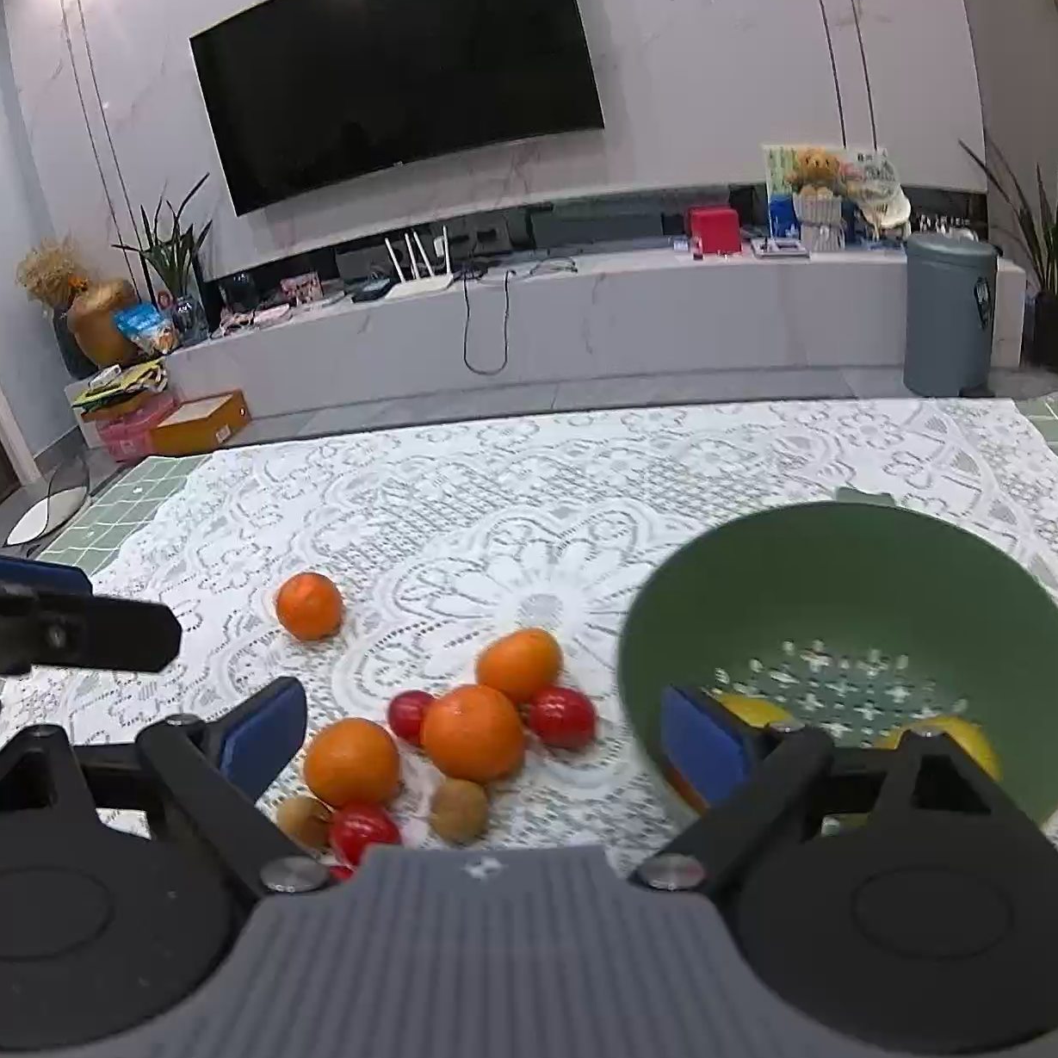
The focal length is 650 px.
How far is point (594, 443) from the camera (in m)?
0.556
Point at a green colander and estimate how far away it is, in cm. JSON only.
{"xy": [865, 617], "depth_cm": 28.8}
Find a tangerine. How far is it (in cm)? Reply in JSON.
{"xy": [473, 730], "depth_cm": 27.6}
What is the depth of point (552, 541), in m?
0.446
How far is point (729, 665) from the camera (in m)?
0.303
